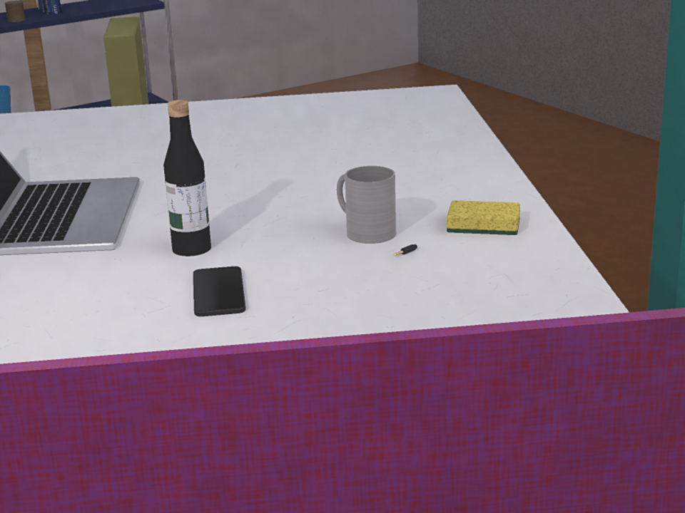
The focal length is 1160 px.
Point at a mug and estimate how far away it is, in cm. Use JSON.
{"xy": [369, 204], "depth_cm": 175.3}
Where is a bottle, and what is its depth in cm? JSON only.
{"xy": [185, 187], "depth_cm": 171.5}
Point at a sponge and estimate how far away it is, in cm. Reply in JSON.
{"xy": [483, 217], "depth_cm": 178.8}
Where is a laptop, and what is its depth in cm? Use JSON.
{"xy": [62, 213], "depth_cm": 190.9}
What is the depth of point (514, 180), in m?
2.01
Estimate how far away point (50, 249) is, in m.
1.79
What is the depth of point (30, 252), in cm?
178.7
